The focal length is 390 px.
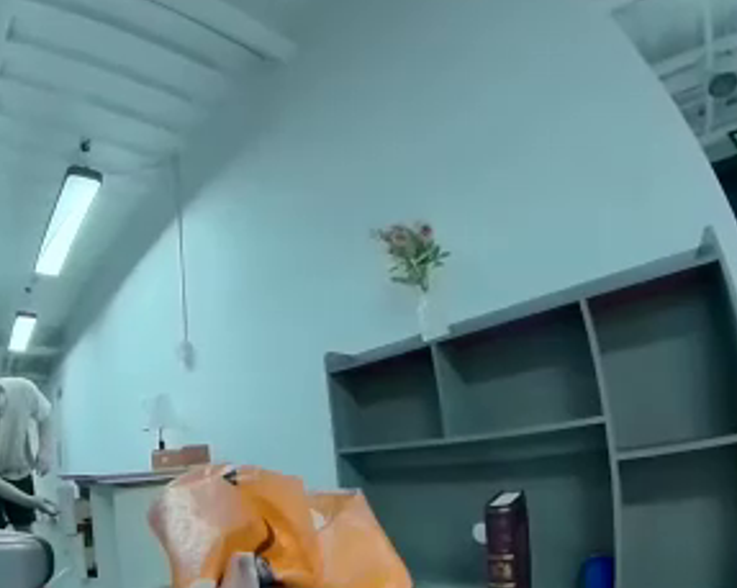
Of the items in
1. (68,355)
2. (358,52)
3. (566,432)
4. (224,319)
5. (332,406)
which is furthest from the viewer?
(68,355)

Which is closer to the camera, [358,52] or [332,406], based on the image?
[332,406]

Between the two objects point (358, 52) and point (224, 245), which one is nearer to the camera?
point (358, 52)

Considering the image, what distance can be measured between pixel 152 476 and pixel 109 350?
202.2 cm

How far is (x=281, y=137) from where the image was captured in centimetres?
160.5

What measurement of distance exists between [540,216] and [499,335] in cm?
29.1

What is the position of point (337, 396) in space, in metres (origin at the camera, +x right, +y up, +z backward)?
(-0.075, -0.270, -1.023)

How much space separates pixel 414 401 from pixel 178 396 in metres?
1.31

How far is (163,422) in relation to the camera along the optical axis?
158.9 centimetres

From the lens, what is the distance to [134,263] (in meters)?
2.38

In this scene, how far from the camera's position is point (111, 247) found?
271.7cm

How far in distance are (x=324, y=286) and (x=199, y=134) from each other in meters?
1.41

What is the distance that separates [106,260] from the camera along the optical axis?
2.77m

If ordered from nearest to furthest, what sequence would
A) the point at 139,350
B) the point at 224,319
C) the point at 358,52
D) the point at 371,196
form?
1. the point at 371,196
2. the point at 358,52
3. the point at 224,319
4. the point at 139,350

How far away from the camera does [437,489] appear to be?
2.948ft

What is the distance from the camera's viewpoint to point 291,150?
154.5 centimetres

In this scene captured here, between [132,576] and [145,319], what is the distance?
166.8 centimetres

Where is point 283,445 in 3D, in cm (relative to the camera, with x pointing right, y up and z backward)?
(-27.9, -52.1, -125.9)

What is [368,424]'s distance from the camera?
106.4cm

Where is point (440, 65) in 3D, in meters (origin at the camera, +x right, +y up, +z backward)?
(0.237, 0.680, -1.187)

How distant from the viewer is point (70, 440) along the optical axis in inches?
116.30

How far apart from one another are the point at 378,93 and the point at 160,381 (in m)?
1.73

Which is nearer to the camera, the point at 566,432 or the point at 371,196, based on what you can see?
the point at 566,432
